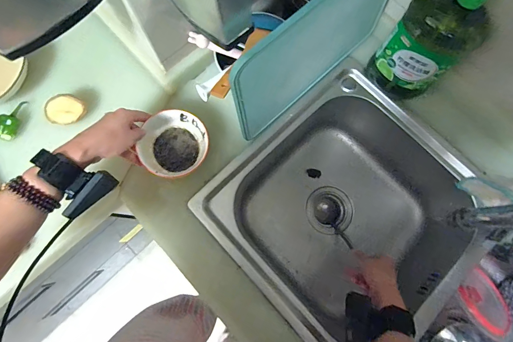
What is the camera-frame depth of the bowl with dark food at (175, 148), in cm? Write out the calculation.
Edge pixels: (135, 144), (209, 143)
True size across the view: about 12.5 cm
Size in the image = sqrt((209 - 135)^2 + (144 - 143)^2) = 74 px
Focal length: about 320 px
Depth = focal length * true size / size in the image = 320 * 12.5 / 74 = 54.1 cm
